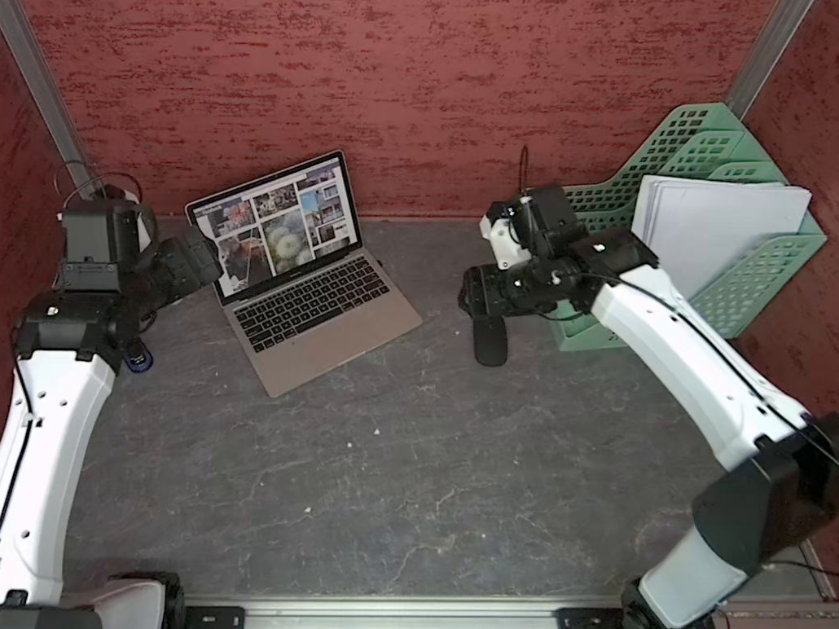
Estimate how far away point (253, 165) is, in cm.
115.3
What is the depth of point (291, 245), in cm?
109.6
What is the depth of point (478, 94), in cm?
103.0
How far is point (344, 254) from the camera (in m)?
1.160
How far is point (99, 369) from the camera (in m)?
0.481
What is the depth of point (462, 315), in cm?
108.1
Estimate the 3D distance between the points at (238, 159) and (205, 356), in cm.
38.8
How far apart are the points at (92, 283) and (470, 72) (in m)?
0.727
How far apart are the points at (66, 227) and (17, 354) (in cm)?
12.0
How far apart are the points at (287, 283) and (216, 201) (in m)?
0.212
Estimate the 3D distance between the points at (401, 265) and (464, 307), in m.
0.365
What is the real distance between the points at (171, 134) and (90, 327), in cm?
71.7
